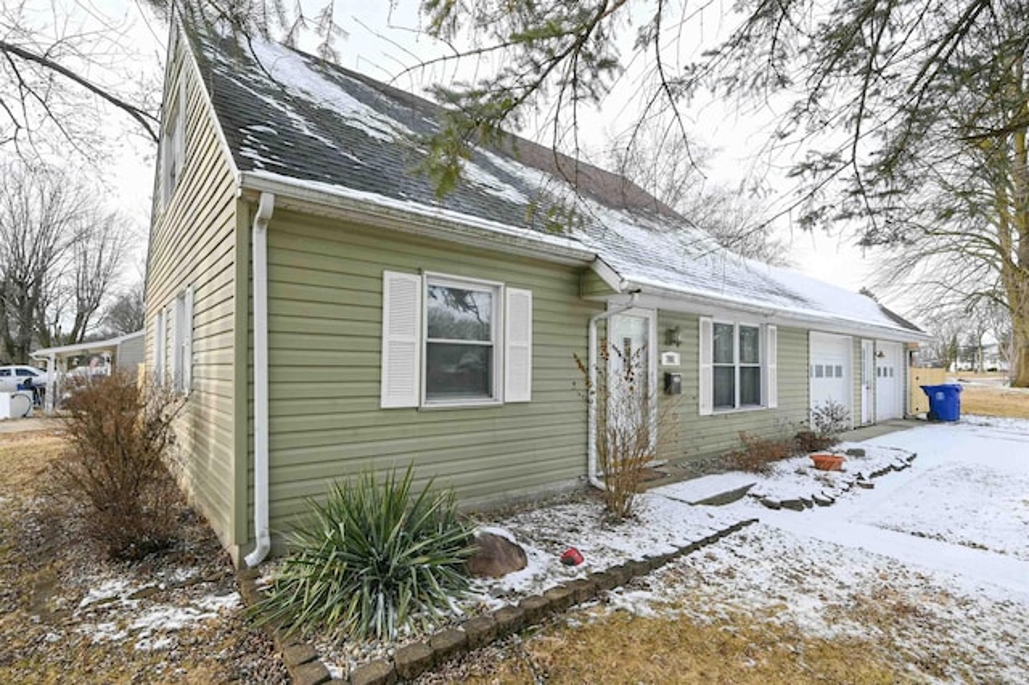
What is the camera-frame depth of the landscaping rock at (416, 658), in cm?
263.1
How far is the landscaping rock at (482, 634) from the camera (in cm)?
290.6
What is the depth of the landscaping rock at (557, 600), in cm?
331.7
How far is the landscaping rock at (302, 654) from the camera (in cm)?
266.2
